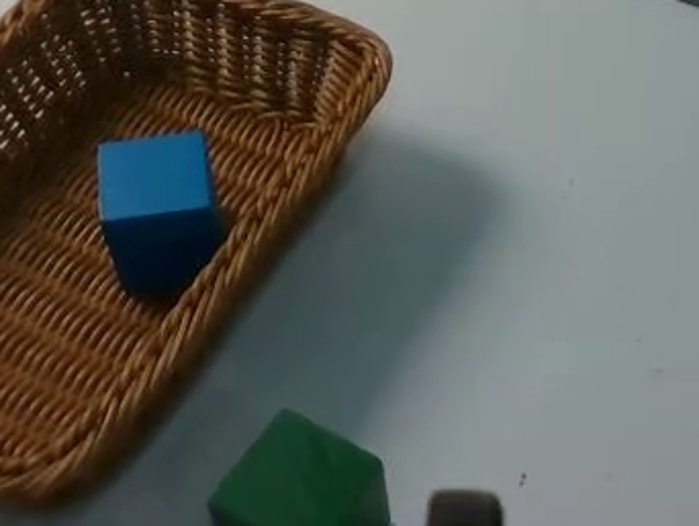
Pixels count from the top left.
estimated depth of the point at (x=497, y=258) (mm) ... 606
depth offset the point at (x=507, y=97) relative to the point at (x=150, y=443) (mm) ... 126
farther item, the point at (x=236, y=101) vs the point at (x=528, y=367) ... point at (x=236, y=101)
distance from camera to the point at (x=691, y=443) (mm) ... 534
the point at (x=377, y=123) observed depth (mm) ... 672
